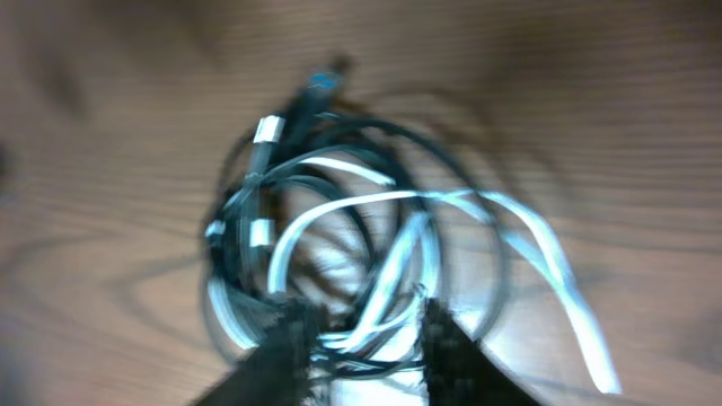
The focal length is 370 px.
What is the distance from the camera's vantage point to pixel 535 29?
16.5 cm

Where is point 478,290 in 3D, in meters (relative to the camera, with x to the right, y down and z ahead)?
(0.062, 0.046, 0.188)

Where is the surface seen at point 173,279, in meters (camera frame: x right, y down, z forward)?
(-0.121, 0.051, 0.240)

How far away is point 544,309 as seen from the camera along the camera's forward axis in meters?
0.181

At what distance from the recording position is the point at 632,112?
16.0 centimetres

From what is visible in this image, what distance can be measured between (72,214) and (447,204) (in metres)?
0.257

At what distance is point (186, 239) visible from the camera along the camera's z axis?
233 millimetres

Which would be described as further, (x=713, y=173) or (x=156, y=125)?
(x=156, y=125)

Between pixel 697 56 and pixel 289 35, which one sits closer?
pixel 697 56

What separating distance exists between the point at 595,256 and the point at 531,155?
56 mm

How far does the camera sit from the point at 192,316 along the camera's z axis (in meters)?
0.240

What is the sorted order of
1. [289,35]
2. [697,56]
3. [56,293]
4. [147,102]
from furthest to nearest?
[56,293], [147,102], [289,35], [697,56]

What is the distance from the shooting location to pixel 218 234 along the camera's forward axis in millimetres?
195

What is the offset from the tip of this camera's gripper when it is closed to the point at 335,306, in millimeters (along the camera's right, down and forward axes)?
(-13, 25, 116)

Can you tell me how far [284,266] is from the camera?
210 mm

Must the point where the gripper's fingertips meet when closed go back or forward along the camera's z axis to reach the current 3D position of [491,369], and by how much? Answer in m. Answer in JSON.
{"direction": "back", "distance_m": 0.034}

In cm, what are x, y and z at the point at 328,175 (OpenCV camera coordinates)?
(-1.6, -1.4, 20.1)

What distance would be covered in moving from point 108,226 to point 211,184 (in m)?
0.090

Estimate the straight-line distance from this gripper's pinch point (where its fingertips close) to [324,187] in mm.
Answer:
111

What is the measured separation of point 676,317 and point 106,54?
1.130 feet

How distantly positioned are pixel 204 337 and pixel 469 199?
19.0 cm

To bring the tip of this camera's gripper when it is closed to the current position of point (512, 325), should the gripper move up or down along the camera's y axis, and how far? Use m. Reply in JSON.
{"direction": "down", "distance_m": 0.028}

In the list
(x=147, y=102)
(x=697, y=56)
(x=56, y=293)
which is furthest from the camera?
(x=56, y=293)

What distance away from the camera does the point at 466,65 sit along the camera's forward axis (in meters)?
0.175

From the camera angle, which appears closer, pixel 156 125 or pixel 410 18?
pixel 410 18

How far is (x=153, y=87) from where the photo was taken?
8.81 inches

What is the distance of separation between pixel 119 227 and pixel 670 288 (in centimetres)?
31.6
